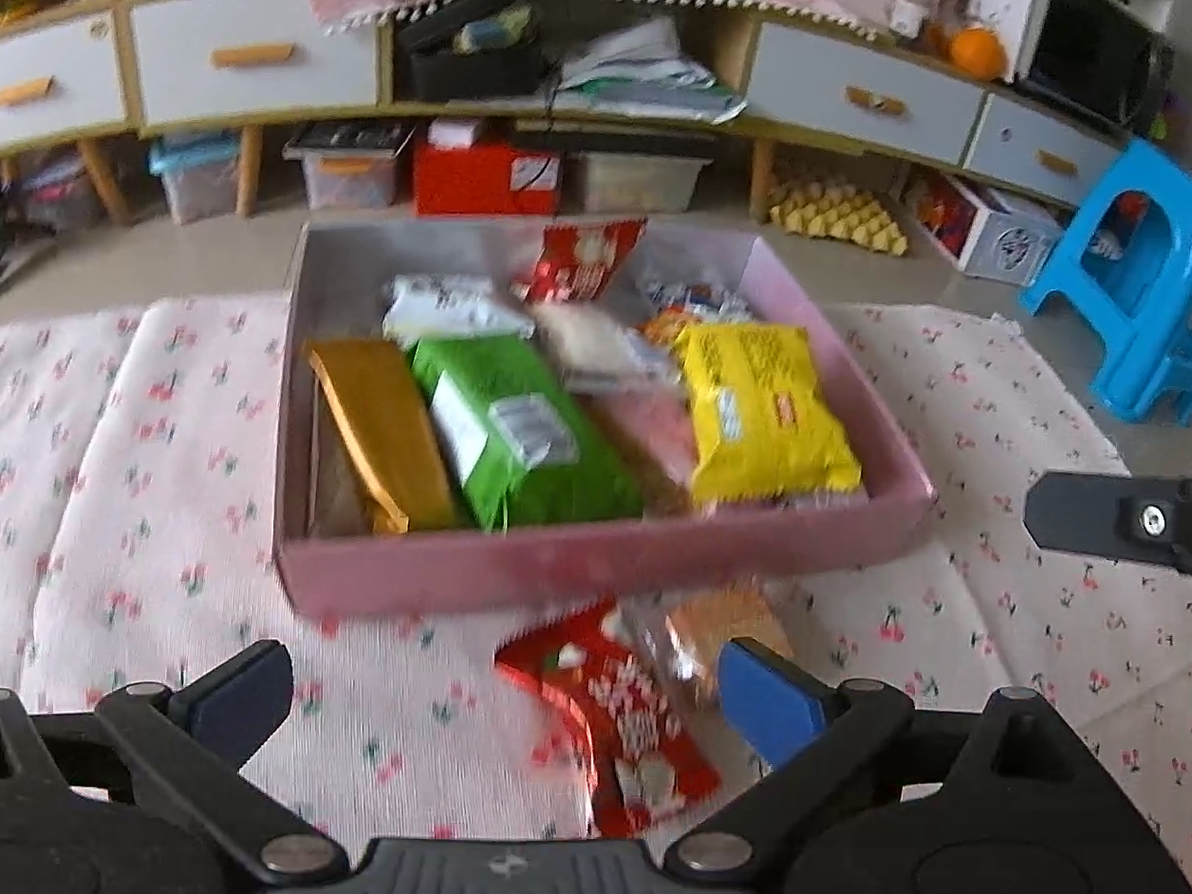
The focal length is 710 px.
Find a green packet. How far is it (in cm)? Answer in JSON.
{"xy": [521, 426], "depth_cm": 24.2}
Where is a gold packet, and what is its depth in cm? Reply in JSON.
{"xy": [374, 426], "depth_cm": 25.0}
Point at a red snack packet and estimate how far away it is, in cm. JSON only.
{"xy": [611, 716], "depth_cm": 20.2}
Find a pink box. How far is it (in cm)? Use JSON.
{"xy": [606, 564], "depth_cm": 23.3}
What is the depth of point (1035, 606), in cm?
26.4
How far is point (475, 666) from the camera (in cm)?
23.2
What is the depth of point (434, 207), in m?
1.043
